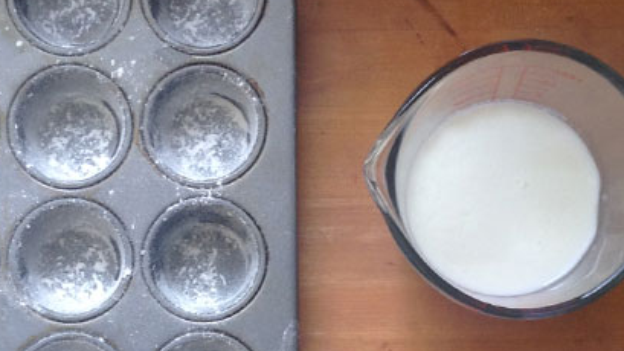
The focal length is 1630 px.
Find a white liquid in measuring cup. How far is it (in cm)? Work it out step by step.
Location: (501, 199)
Edges: (398, 200), (597, 196)
Size in the image = sqrt((597 - 398)**2 + (200 - 196)**2) = 199 px
Actual size ~ 8.8 cm
Depth = focal length * actual size / size in the image = 1630 * 8.8 / 199 = 72.1 cm
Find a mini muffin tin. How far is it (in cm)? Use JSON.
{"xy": [0, 328], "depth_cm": 75.2}
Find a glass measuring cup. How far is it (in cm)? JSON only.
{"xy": [606, 138], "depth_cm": 72.7}
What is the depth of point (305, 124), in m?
0.773
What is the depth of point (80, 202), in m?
0.750
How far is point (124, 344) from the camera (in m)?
0.751
